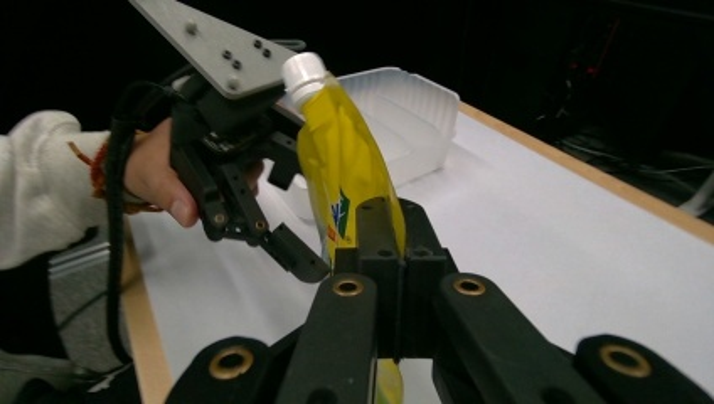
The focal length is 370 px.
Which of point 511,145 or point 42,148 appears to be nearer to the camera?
point 42,148

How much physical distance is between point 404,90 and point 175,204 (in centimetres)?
37.6

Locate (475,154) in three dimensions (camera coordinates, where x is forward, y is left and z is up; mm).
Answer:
(517, -169, 67)

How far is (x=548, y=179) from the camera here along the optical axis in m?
0.475

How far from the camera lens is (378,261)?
0.255 feet

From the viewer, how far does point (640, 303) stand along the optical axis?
32.7 centimetres

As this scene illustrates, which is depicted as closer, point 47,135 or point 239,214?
point 239,214

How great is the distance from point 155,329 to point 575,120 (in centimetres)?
215.5

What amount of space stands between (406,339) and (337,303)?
0.086ft

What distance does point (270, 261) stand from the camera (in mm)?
351

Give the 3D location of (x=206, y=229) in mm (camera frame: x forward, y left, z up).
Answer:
(209, 86, -16)

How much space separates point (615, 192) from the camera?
47.3cm

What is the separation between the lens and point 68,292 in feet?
4.013

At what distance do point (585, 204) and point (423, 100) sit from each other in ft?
0.778

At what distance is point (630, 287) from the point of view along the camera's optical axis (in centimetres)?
34.1

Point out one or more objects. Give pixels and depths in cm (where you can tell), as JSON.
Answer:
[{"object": "yellow film", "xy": [346, 159]}, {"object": "white screw cap", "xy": [303, 71], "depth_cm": 12.1}]

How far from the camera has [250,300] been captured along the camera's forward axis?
0.317m

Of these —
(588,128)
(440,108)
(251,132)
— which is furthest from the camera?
(588,128)
